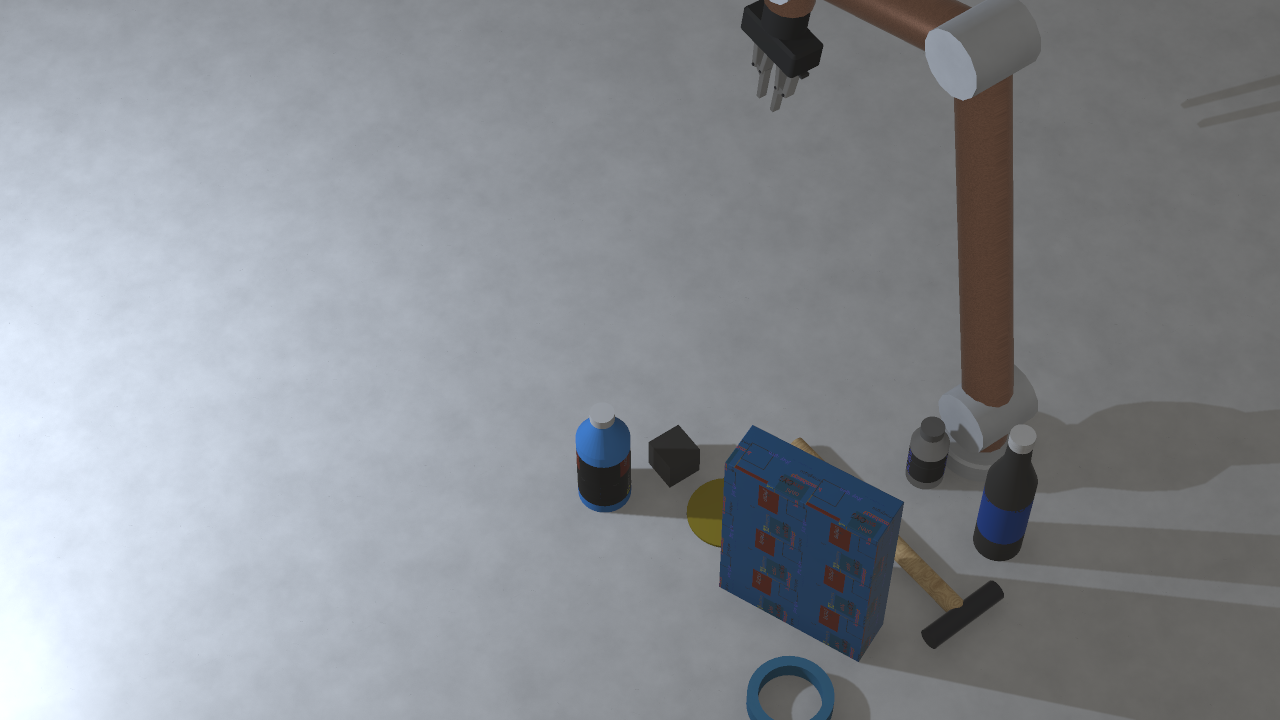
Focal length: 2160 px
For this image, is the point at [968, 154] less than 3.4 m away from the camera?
Yep.
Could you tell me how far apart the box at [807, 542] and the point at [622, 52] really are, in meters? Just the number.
1.00
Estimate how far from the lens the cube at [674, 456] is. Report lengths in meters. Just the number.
2.68
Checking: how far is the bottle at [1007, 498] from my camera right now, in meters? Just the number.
2.53
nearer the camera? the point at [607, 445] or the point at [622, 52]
point at [607, 445]
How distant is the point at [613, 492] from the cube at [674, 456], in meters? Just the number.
0.09
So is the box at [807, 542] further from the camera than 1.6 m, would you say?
Yep.
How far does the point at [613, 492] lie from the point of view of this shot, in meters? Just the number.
2.65
